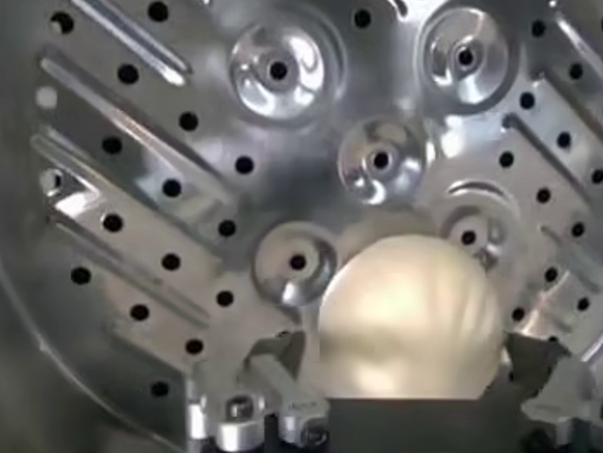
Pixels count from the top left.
If I'm looking through this camera, how far away is the steamer located at (254,116)? Answer in a sentence. -> The camera is 211 mm from the steamer located at (254,116).
Distance of pixel (244,199) from camera < 100 mm? True or false? -> False
How far into the scene is pixel (579,94), counting from the camera? Tell me briefly. -> Roughly 222 mm from the viewpoint.
